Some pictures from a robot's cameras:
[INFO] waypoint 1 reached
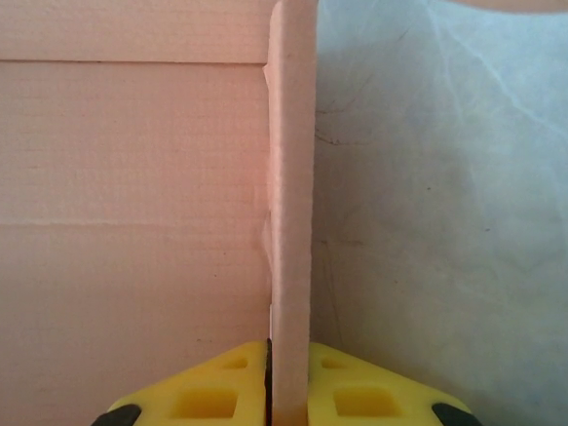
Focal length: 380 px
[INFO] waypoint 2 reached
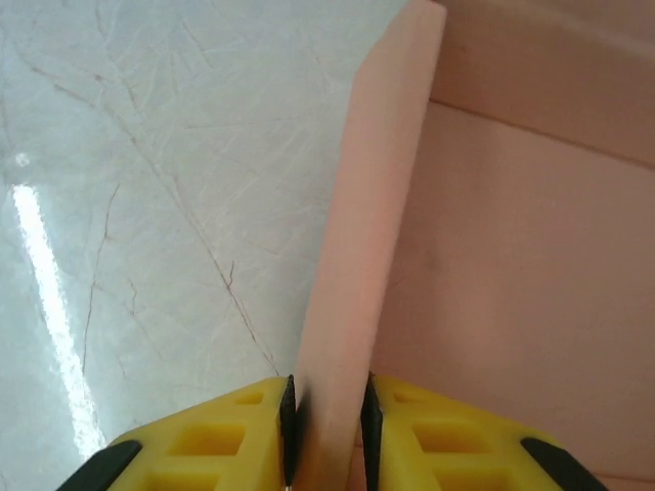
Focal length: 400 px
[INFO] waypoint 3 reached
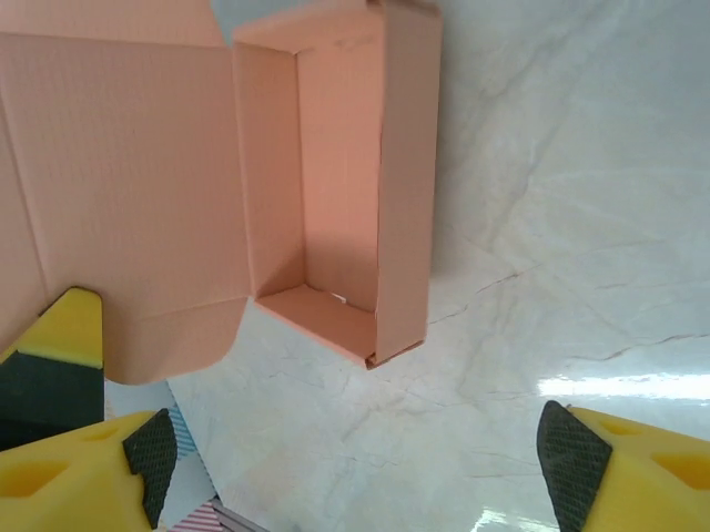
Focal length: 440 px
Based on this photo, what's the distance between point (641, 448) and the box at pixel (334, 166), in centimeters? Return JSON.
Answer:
{"answer_cm": 20.0}
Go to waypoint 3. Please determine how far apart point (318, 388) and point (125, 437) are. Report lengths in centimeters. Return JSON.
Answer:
{"answer_cm": 30.3}
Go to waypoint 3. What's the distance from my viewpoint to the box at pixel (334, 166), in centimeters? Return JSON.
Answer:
{"answer_cm": 24.1}
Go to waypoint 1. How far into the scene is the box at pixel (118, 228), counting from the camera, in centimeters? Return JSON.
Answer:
{"answer_cm": 10.6}
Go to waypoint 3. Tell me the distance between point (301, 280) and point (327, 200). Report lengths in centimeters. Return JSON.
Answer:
{"answer_cm": 6.0}
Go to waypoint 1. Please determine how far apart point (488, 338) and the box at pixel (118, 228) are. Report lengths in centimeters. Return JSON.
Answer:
{"answer_cm": 9.2}
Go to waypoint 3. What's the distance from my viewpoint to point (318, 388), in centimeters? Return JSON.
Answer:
{"answer_cm": 36.9}
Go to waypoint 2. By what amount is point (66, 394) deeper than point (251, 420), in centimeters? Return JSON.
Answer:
{"answer_cm": 4.7}
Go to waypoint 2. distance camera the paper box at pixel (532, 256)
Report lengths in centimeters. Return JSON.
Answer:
{"answer_cm": 12.3}
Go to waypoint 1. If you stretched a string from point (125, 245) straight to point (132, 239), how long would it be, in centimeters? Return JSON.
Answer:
{"answer_cm": 0.3}
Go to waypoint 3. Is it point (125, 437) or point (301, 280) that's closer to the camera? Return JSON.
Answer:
{"answer": "point (125, 437)"}
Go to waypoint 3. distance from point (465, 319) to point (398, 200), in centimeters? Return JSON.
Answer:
{"answer_cm": 9.0}
